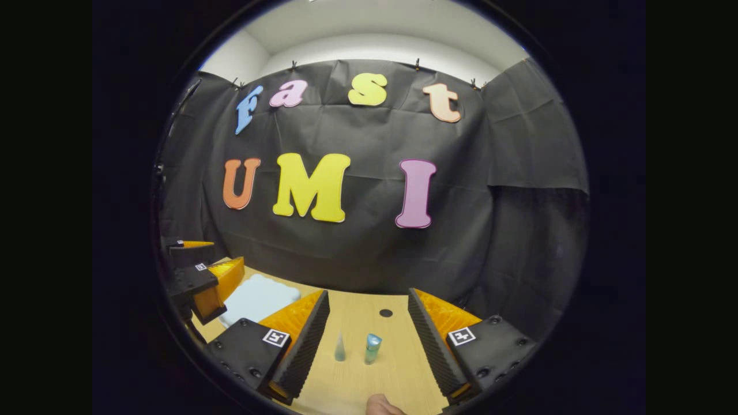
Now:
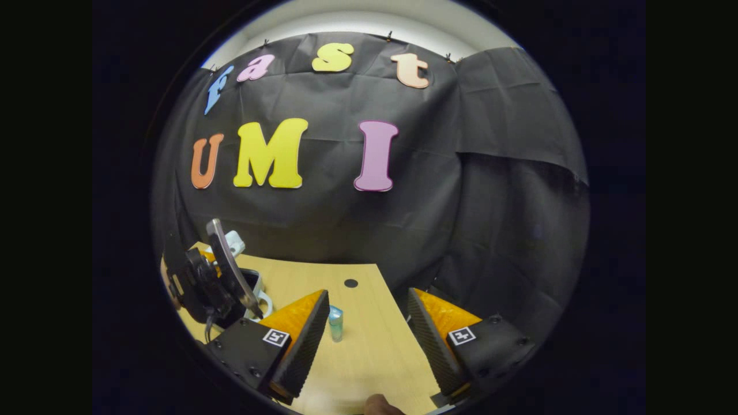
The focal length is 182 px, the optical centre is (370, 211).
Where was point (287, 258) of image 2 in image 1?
[325, 286]
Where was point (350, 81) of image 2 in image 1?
[388, 116]
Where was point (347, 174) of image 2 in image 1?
[389, 211]
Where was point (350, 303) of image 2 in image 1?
[384, 331]
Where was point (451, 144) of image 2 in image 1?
[484, 178]
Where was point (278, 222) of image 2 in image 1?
[319, 252]
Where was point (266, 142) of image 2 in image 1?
[308, 175]
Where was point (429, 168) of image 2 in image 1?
[464, 203]
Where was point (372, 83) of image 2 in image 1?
[409, 118]
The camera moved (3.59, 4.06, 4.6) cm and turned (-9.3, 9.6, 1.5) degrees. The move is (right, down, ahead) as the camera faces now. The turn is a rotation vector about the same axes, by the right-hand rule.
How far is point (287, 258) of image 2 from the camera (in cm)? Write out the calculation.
In image 1: (325, 286)
Lens distortion: too large to triangulate
Depth: about 74.2 cm
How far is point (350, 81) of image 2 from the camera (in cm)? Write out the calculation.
In image 1: (388, 116)
Lens distortion: too large to triangulate
Depth: about 63.3 cm
